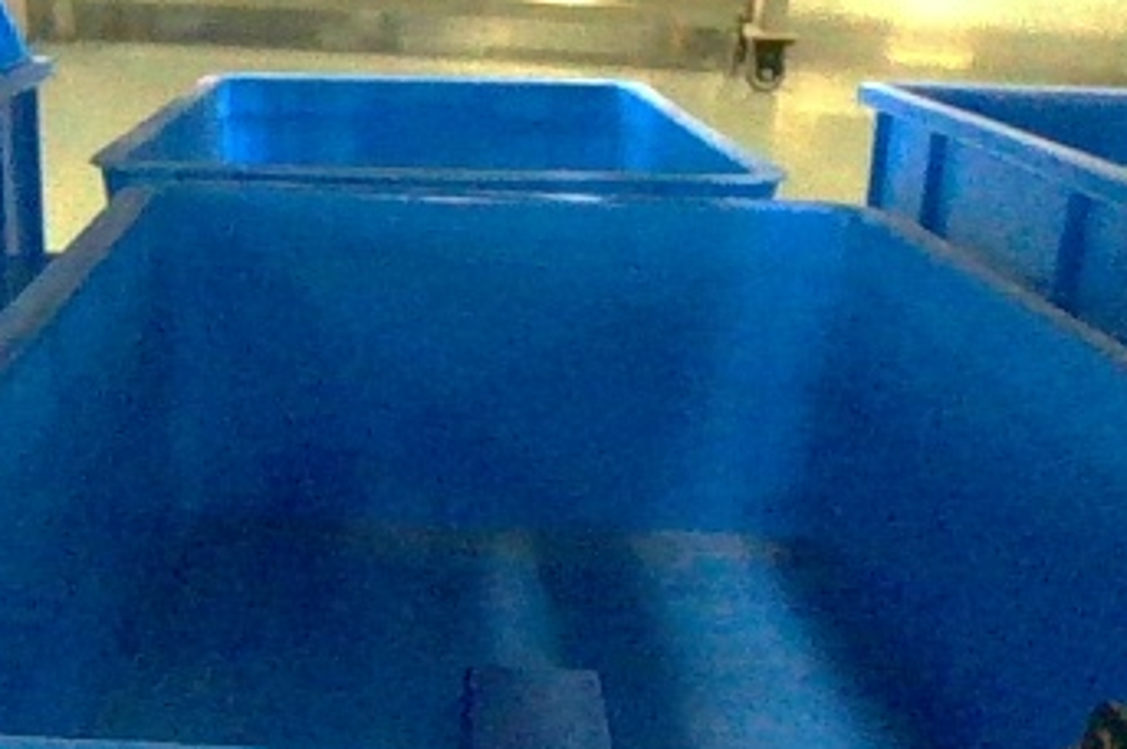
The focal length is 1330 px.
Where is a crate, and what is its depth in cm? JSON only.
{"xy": [553, 119], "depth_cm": 98.1}
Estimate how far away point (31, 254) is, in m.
0.94
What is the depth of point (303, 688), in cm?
49.5
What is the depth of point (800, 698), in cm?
49.4
